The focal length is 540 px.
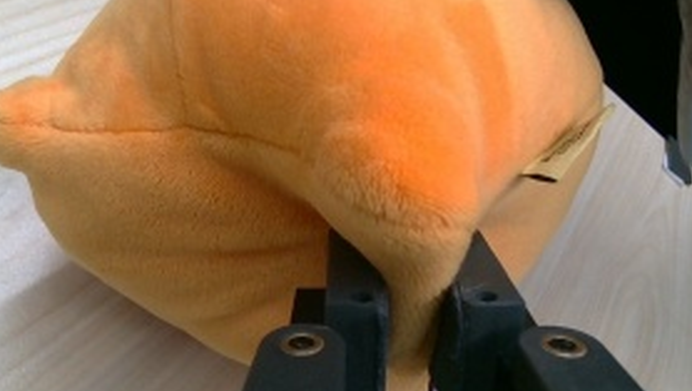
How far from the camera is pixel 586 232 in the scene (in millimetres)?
289

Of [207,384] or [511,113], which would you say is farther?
[207,384]

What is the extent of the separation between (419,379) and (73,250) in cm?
7.4

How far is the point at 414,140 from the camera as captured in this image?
0.079 metres

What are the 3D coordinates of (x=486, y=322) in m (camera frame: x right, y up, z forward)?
(0.020, -0.018, 0.075)

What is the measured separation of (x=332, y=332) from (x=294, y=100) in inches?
1.47

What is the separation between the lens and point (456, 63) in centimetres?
8.9

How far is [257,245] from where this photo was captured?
100 mm

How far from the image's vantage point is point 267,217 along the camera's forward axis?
98 millimetres

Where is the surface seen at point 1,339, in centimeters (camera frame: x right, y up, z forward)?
(-8.9, -3.7, 13.8)

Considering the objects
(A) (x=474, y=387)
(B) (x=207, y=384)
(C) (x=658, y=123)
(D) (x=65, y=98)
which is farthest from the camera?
(C) (x=658, y=123)

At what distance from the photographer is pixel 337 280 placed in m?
0.082

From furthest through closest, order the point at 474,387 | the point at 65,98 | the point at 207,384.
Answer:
the point at 207,384
the point at 65,98
the point at 474,387

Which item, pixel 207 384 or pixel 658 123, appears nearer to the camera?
pixel 207 384

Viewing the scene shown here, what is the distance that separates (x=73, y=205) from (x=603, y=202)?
11.63 inches

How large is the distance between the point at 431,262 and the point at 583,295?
0.683ft

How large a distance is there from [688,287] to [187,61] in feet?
1.046

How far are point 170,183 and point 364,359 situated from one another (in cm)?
4.6

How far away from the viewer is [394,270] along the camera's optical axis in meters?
0.083

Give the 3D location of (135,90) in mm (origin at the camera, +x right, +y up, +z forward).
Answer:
(-37, 18, 96)

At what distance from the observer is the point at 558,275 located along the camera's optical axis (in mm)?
258

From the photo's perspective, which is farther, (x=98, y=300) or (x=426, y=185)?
(x=98, y=300)

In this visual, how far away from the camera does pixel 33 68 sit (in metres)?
0.191
